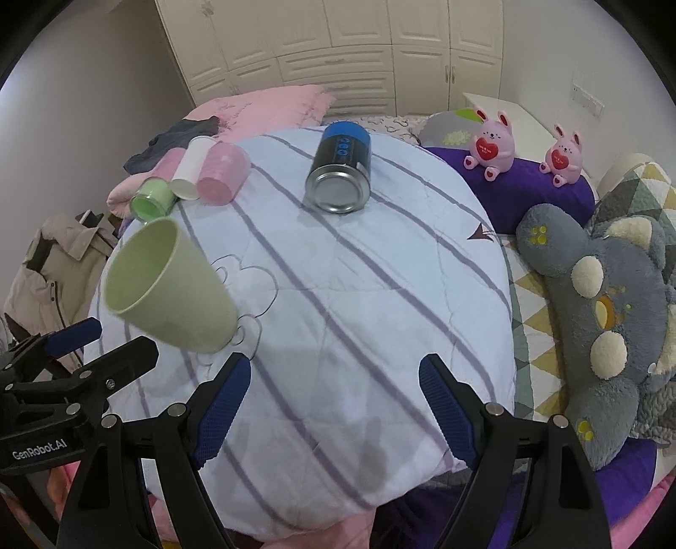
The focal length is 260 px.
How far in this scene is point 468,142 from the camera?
0.786m

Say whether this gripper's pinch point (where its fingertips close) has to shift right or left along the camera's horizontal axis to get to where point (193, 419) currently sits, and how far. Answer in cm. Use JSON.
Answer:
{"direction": "left", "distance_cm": 4.5}

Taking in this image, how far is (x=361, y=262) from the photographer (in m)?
0.229

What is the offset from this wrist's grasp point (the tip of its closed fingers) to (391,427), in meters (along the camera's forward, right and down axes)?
(0.025, 0.038, 0.056)

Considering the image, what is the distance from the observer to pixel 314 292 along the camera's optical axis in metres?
0.220

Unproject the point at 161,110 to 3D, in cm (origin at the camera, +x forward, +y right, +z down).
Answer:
(206.4, -207.8, -217.0)

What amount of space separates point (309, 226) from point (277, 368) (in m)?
0.147

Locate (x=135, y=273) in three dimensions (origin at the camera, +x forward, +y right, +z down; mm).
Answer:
(162, -155, -12)

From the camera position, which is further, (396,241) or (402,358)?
(396,241)

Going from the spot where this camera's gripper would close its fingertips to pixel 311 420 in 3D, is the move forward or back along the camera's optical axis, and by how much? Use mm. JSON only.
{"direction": "forward", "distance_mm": 36}

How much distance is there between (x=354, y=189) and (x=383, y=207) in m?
0.042

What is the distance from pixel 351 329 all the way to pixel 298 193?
0.607 ft

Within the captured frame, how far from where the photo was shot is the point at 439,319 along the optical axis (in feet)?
0.621

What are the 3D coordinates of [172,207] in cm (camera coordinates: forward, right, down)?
(33.6, -25.0, -12.8)

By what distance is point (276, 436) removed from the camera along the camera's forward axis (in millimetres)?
161

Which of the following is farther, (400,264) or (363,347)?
(400,264)

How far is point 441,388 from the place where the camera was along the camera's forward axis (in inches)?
3.45

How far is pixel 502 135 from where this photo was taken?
1.313ft

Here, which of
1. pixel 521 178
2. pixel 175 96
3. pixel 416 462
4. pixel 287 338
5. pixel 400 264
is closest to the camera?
pixel 416 462

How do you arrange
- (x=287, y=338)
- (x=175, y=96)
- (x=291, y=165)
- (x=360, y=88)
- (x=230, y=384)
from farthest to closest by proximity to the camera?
1. (x=175, y=96)
2. (x=360, y=88)
3. (x=291, y=165)
4. (x=287, y=338)
5. (x=230, y=384)

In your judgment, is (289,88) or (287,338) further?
(289,88)

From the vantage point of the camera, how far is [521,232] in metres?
0.528

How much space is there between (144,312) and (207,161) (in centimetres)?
24.6

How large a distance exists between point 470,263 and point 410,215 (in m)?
0.079

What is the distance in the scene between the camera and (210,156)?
0.935 feet

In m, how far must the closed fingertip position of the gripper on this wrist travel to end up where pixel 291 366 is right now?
0.071

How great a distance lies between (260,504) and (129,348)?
13.8cm
